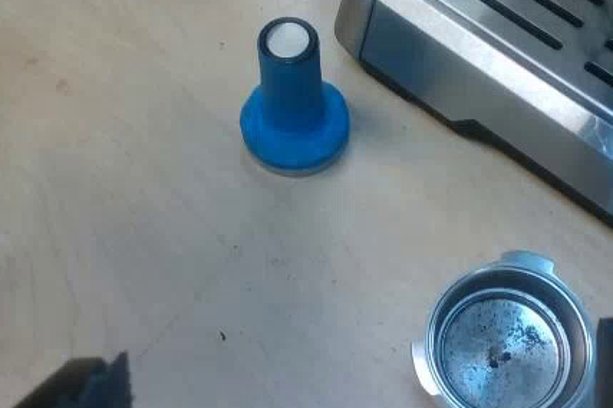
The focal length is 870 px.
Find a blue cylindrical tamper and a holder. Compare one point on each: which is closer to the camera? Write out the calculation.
Blue cylindrical tamper: at (292, 109), depth ≈ 38.2 cm
Holder: at (508, 346), depth ≈ 32.3 cm
Depths: 32.3 < 38.2
Closer: holder
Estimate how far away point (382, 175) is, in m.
0.408
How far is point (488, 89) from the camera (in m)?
0.373
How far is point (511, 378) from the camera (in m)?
0.318
